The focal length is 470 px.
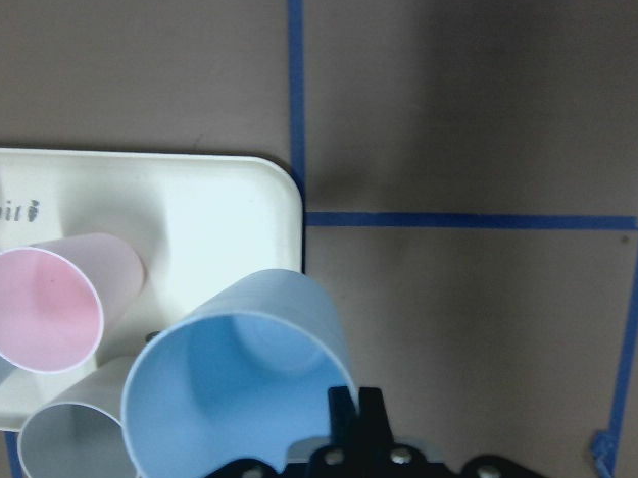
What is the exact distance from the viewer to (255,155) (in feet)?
1.043

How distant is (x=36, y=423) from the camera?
0.927 ft

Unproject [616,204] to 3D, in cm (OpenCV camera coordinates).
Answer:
(19.9, -2.3, 31.3)

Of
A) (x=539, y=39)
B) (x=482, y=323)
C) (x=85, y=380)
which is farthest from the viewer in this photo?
(x=482, y=323)

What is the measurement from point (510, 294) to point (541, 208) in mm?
63

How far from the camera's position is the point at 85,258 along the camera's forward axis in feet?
0.893

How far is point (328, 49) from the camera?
29.9 cm

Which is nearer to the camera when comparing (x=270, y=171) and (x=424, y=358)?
(x=270, y=171)

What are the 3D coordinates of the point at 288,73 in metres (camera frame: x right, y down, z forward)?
(-0.020, -0.106, 0.304)

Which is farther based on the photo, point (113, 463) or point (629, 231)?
point (629, 231)

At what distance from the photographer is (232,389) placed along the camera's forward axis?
0.672 feet

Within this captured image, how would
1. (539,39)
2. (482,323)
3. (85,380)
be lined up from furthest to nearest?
1. (482,323)
2. (85,380)
3. (539,39)

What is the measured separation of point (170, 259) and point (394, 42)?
0.209 m

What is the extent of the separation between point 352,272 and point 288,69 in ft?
0.469

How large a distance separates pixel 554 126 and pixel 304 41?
6.69 inches

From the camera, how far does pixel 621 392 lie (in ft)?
1.134

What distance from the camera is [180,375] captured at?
0.602 ft

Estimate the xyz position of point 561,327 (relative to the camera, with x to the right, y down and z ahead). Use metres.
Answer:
(0.174, 0.064, 0.336)

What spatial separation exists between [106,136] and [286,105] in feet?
0.405

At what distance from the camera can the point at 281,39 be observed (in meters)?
0.299

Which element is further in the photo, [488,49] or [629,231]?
[629,231]

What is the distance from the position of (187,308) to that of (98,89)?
0.527 feet

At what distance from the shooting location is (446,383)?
0.351 m
